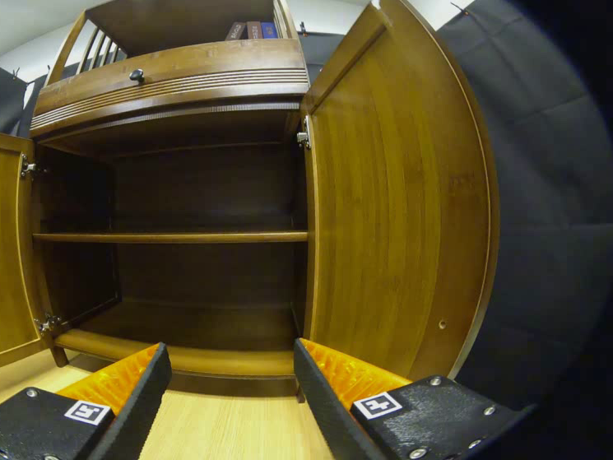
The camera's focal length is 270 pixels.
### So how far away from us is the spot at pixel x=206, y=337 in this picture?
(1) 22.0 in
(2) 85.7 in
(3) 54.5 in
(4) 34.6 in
1

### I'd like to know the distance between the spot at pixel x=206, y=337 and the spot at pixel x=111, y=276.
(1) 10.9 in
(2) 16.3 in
2

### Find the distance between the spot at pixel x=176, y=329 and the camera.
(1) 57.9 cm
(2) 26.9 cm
1

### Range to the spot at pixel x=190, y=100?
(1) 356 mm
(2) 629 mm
1

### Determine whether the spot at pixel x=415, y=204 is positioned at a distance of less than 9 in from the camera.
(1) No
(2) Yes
2

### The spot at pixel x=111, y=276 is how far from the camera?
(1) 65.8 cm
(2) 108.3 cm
1

